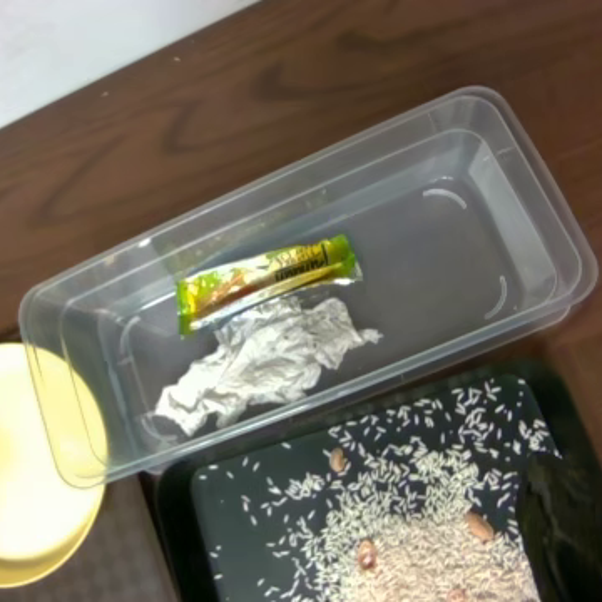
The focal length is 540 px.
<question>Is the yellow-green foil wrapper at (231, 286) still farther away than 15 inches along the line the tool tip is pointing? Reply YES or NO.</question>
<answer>NO</answer>
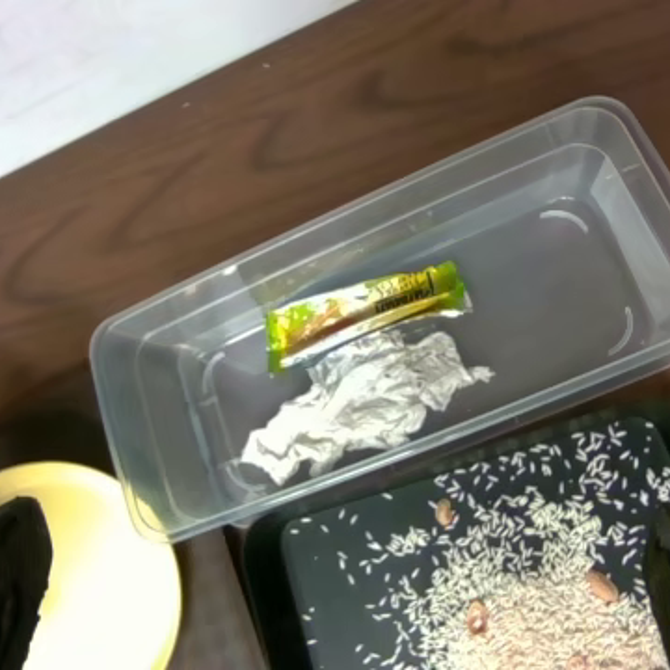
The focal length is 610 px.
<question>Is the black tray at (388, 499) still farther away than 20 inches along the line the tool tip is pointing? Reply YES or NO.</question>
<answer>NO</answer>
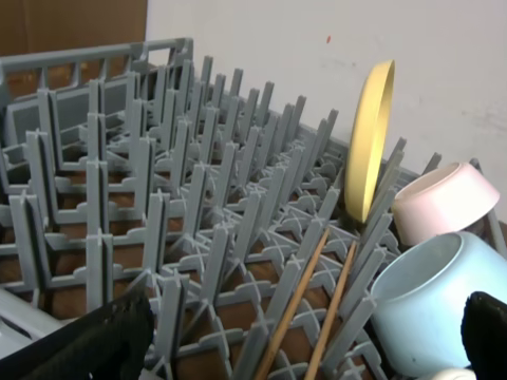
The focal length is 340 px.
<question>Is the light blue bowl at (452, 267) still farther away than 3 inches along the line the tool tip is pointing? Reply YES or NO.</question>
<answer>YES</answer>
